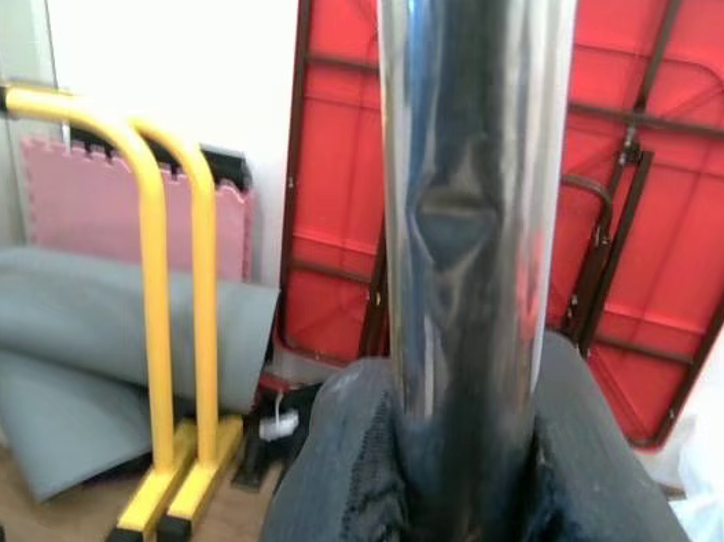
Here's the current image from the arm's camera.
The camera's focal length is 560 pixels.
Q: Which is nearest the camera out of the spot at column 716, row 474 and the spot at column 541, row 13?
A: spot at column 541, row 13
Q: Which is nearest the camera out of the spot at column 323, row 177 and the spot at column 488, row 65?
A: spot at column 488, row 65
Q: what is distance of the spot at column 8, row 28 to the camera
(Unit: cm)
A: 125
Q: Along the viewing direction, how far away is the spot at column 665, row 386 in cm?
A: 109
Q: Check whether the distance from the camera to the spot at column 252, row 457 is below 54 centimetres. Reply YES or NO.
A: NO
